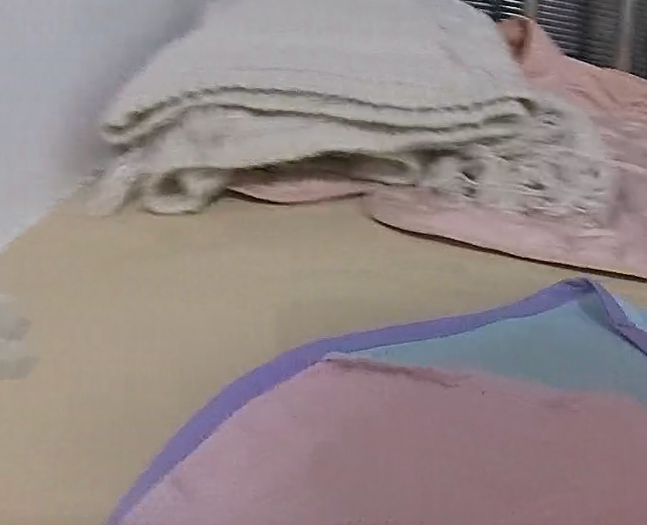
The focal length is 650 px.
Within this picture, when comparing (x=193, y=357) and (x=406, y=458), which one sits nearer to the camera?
(x=406, y=458)

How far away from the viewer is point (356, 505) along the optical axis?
0.561 ft

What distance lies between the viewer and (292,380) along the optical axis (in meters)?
0.227

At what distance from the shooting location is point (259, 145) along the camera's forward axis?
0.390 meters

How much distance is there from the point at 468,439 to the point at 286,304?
0.114 m

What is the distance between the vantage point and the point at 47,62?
38.9 centimetres

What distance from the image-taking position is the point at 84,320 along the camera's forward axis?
0.894ft

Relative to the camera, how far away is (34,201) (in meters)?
0.385

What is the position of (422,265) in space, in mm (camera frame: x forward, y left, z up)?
(334, -51, -1)

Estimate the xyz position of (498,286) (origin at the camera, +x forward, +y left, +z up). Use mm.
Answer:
(316, -87, -10)

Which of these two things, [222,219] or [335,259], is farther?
[222,219]

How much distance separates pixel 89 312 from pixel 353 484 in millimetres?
158

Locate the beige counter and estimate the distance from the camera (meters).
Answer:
(176, 283), 0.306 meters

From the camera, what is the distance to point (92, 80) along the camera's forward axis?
455 millimetres

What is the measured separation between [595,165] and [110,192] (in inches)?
12.38

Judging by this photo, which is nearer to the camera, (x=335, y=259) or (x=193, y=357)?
(x=193, y=357)

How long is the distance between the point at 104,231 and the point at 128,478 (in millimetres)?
214

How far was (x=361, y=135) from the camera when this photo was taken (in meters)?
0.396
